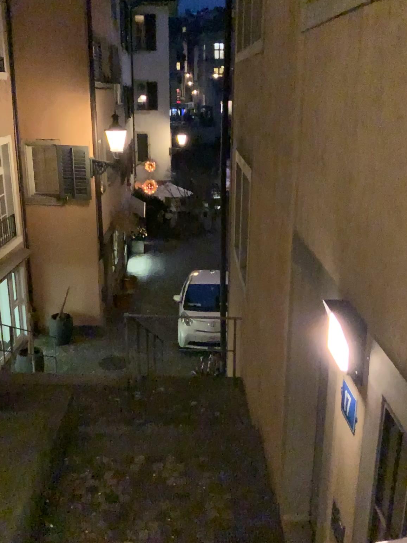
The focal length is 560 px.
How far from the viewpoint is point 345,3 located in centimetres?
229

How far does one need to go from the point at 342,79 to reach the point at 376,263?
0.93m

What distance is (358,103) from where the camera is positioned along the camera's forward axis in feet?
7.20

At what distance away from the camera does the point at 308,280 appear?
3261 millimetres

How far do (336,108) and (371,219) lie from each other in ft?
2.46

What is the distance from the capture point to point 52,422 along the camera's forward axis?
15.6 ft

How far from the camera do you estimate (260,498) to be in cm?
452

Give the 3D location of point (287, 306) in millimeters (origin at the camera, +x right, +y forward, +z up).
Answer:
(575, 3841, -238)

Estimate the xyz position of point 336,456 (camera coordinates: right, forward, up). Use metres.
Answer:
(0.61, 2.59, -0.85)

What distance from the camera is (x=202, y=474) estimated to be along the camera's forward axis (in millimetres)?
4833

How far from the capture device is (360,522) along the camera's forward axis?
2216mm

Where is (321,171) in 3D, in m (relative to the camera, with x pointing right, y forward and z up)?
(0.61, 2.85, 0.51)

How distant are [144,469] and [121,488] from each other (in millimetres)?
301

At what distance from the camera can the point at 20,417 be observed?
15.0 ft

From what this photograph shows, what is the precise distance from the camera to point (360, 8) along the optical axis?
6.94ft

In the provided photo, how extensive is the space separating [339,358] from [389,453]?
1.46ft
